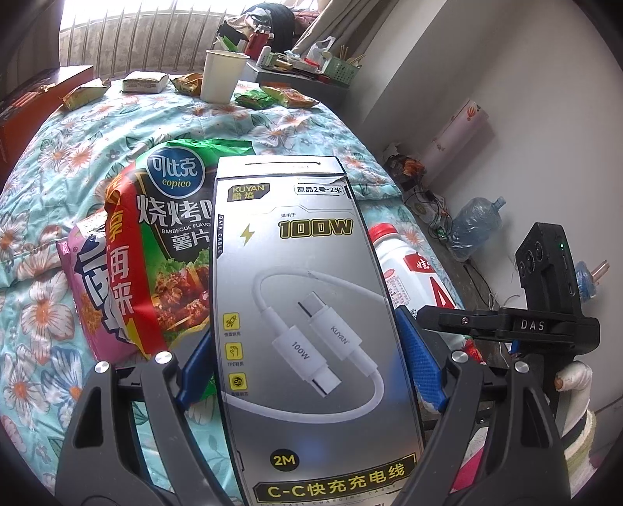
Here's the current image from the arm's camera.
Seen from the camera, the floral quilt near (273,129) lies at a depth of 31cm.
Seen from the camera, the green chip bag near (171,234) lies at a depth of 14cm.
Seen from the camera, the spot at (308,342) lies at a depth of 9cm.
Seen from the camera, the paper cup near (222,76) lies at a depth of 27cm.
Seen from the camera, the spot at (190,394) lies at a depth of 6cm.
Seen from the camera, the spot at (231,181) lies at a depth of 12cm.
